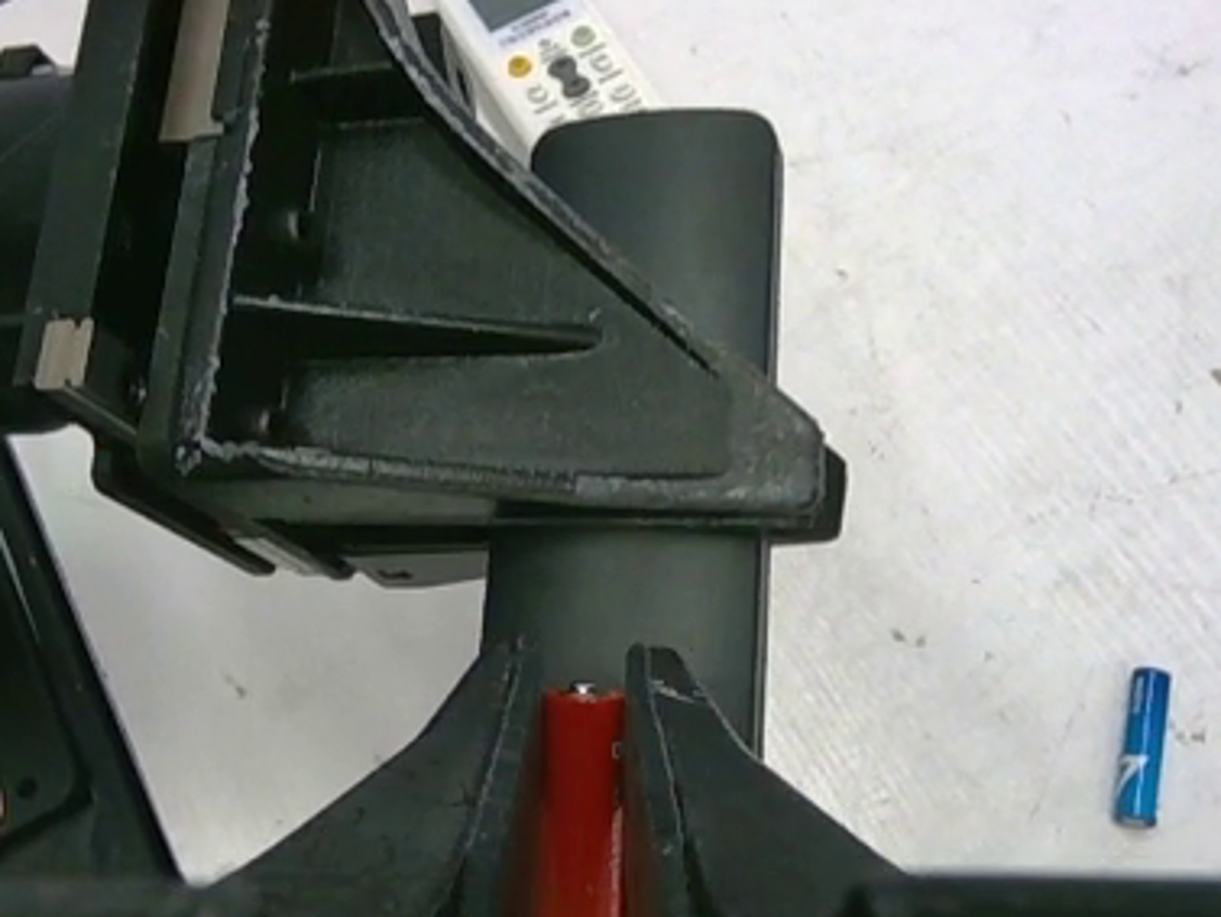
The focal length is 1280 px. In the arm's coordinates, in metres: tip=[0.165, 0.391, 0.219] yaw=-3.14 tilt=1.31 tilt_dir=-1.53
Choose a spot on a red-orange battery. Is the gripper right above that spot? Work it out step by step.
Red-orange battery: at (578, 876)
Where the gripper would land: (580, 677)
Gap right in the picture ~ 0.000 m
Gap up in the picture ~ -0.023 m
Picture right, in the arm's axes = (cos(yaw), sin(yaw)) = (cos(-3.14), sin(-3.14)) = (-1.000, -0.002)
Picture up, in the arm's axes = (-sin(yaw), cos(yaw)) = (0.002, -1.000)
Move = gap right * picture right + gap up * picture up = 0.000 * (-1.000, -0.002) + (-0.023) * (0.002, -1.000) = (0.000, 0.023) m
New position = tip + move = (0.165, 0.391) + (0.000, 0.023) = (0.165, 0.414) m
Length of the move = sqrt(0.000**2 + 0.023**2) = 0.023 m
Lined up (within 0.02 m)? 0.023 >= 0.02, so no
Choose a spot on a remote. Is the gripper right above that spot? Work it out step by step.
Remote: at (694, 205)
Where the gripper would land: (580, 677)
Gap right in the picture ~ 0.015 m
Gap up in the picture ~ 0.072 m
Picture right, in the arm's axes = (cos(yaw), sin(yaw)) = (cos(-3.14), sin(-3.14)) = (-1.000, -0.002)
Picture up, in the arm's axes = (-sin(yaw), cos(yaw)) = (0.002, -1.000)
Move = gap right * picture right + gap up * picture up = 0.015 * (-1.000, -0.002) + 0.072 * (0.002, -1.000) = (-0.015, -0.072) m
New position = tip + move = (0.165, 0.391) + (-0.015, -0.072) = (0.150, 0.319) m
Length of the move = sqrt((-0.015)**2 + (-0.072)**2) = 0.074 m
Lined up (within 0.02 m)? 0.074 >= 0.02, so no
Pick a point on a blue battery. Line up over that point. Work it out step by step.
Blue battery: at (1141, 746)
Where the gripper would land: (580, 677)
Gap right in the picture ~ 0.125 m
Gap up in the picture ~ 0.045 m, ignoring height (the point only appears below the landing spot because of the viewpoint)
Picture right, in the arm's axes = (cos(yaw), sin(yaw)) = (cos(-3.14), sin(-3.14)) = (-1.000, -0.002)
Picture up, in the arm's axes = (-sin(yaw), cos(yaw)) = (0.002, -1.000)
Move = gap right * picture right + gap up * picture up = 0.125 * (-1.000, -0.002) + 0.045 * (0.002, -1.000) = (-0.125, -0.045) m
New position = tip + move = (0.165, 0.391) + (-0.125, -0.045) = (0.040, 0.346) m
Length of the move = sqrt((-0.125)**2 + (-0.045)**2) = 0.133 m
Lined up to begin with (within 0.02 m)? 0.133 >= 0.02, so no
